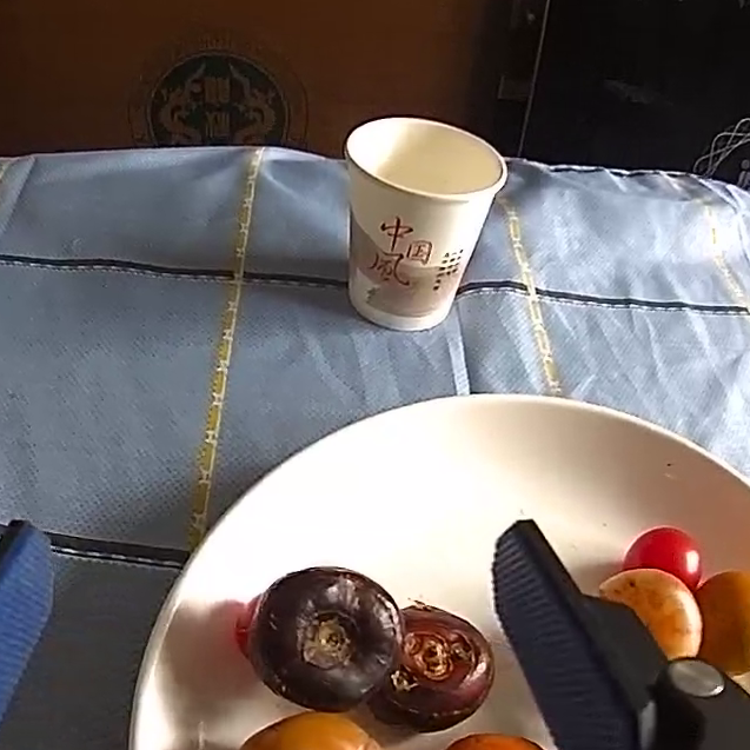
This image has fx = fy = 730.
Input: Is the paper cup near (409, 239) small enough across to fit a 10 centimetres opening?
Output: Yep.
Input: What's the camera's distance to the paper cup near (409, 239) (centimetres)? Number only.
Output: 31.0
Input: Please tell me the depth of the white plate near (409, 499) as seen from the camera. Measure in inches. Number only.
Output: 10.0
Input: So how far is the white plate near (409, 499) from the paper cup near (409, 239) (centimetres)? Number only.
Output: 11.6
